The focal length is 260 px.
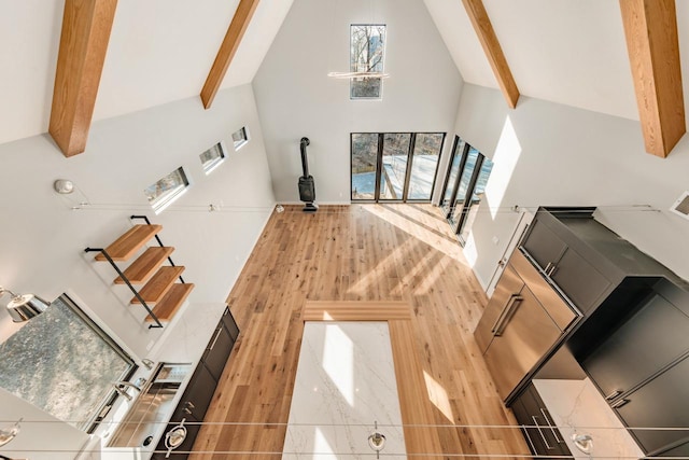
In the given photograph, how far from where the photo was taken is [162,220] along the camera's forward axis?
2869 millimetres

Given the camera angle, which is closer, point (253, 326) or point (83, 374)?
point (83, 374)

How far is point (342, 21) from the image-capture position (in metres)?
4.72

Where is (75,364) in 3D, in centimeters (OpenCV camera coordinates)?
(-211, 106, 205)

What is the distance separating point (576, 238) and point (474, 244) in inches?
108

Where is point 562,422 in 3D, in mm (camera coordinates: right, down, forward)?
(1817, 1606, 2174)

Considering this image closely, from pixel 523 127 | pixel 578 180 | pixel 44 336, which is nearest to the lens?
pixel 44 336

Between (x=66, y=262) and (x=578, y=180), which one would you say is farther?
(x=578, y=180)

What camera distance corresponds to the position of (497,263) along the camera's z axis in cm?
389

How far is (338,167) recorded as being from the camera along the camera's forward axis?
625 centimetres

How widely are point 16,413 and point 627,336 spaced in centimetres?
418

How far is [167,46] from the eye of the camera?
2344 mm

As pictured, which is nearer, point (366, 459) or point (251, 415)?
point (366, 459)

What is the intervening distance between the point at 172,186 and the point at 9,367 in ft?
6.96

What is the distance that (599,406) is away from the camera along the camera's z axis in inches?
85.9

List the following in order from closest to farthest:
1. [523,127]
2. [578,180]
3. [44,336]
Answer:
[44,336]
[578,180]
[523,127]

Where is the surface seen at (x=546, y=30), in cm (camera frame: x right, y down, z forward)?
(178, -175, 229)

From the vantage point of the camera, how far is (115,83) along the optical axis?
208 centimetres

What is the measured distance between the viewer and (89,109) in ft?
5.84

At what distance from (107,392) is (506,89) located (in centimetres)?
538

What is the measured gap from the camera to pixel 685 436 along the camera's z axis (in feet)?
5.00

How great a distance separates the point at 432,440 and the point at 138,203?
3379mm

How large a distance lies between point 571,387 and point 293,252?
4.36m
